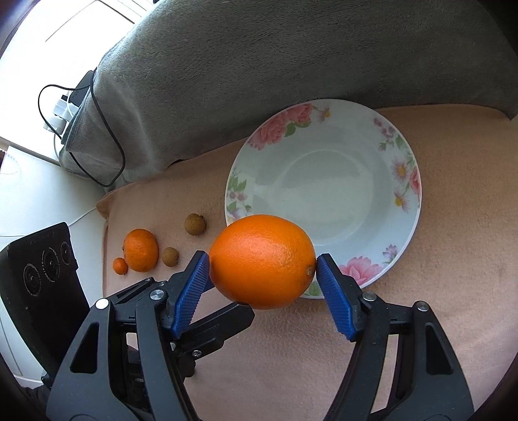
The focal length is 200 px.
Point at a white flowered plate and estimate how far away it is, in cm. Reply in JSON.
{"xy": [324, 181], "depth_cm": 17.8}
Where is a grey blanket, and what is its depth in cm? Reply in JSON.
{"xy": [259, 65], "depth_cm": 12.2}
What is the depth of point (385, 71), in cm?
11.0
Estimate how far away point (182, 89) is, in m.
0.134
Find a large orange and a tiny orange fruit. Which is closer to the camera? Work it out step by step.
Large orange: at (262, 259), depth: about 10.3 cm
Tiny orange fruit: at (120, 266), depth: about 32.0 cm
Comparison: 10.3 < 32.0
Answer: large orange
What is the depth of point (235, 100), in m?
0.159
